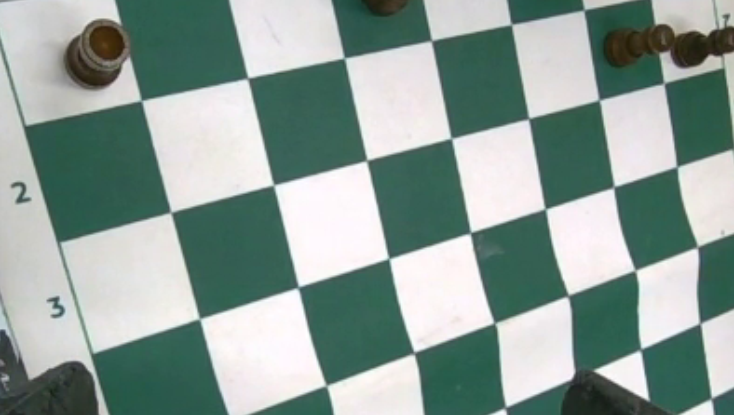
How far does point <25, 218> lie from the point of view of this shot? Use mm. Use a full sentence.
The z-distance from the camera to point <25, 218> is 245 mm.
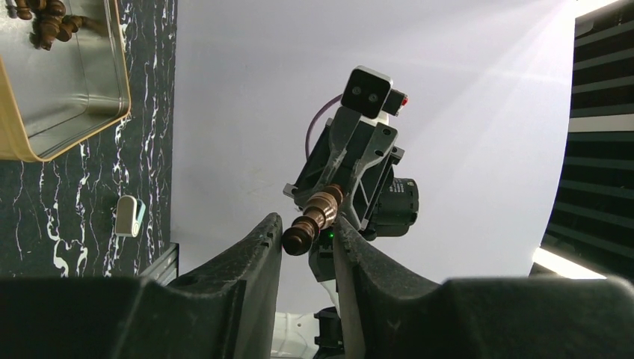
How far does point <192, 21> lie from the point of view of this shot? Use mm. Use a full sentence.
The z-distance from the camera to point <192, 21> is 738 mm.
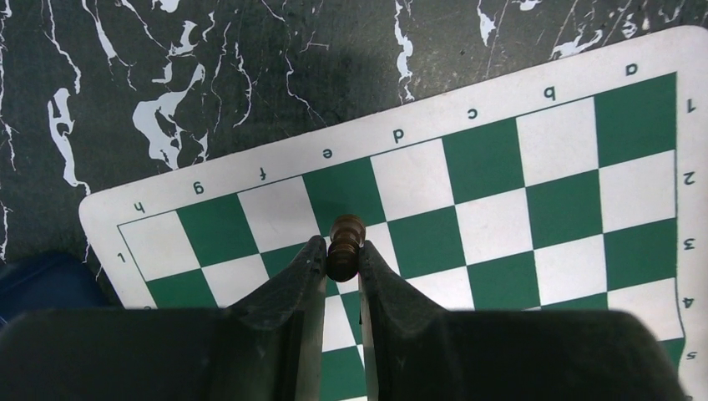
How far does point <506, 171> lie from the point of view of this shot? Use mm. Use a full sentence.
The z-distance from the camera to point <506, 171> is 184 mm.
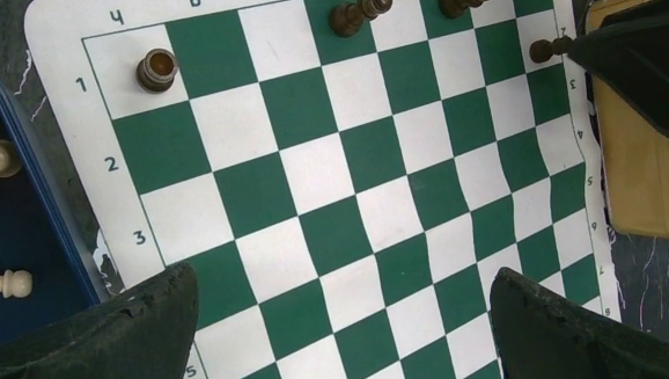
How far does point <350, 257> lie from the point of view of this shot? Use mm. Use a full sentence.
The z-distance from the camera to point <350, 257> is 291 mm.
